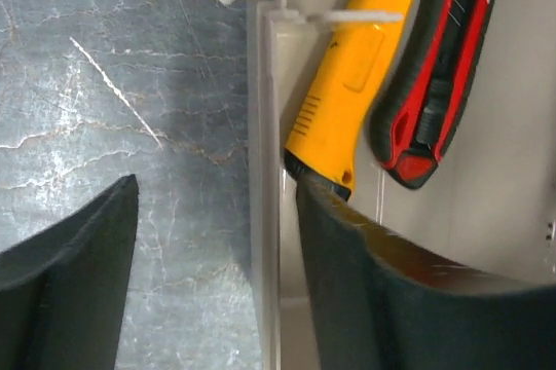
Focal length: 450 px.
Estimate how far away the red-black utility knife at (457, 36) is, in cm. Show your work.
Physical size ≈ 3.4 cm
Opposite edges: (416, 21), (481, 45)
Size in the image = √((481 − 416)² + (45 − 21)²) = 69 px
Depth = focal length × physical size ÷ size in the image = 450 × 3.4 ÷ 69 = 22.2 cm
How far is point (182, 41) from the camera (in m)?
0.218
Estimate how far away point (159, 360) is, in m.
0.248
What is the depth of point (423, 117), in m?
0.213
